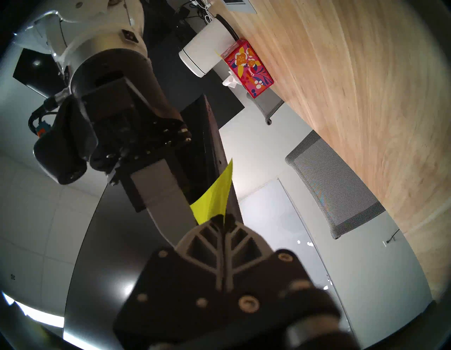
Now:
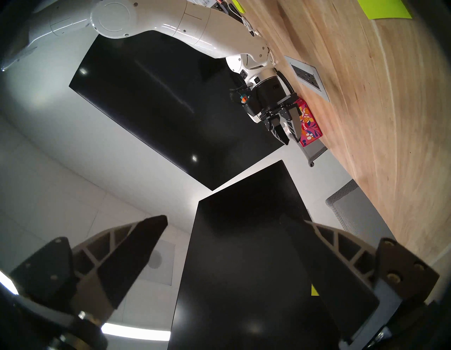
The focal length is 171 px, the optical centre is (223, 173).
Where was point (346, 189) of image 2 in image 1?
[306, 142]
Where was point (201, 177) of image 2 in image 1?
hidden
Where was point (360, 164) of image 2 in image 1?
[312, 97]
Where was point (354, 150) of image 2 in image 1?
[302, 78]
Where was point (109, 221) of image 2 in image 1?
[71, 216]
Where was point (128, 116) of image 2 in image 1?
hidden
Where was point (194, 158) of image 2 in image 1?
hidden
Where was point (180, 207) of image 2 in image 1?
hidden
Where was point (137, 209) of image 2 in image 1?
[100, 199]
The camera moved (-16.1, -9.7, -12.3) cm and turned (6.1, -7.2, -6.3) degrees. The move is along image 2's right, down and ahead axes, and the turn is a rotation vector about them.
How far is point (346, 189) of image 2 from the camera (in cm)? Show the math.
Same point in image 1: (306, 142)
Lens distortion: too large to triangulate
Depth by eye ≈ 87.9 cm
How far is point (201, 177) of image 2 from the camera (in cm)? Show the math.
Same point in image 1: hidden, so can't triangulate
Depth by eye ≈ 183.5 cm
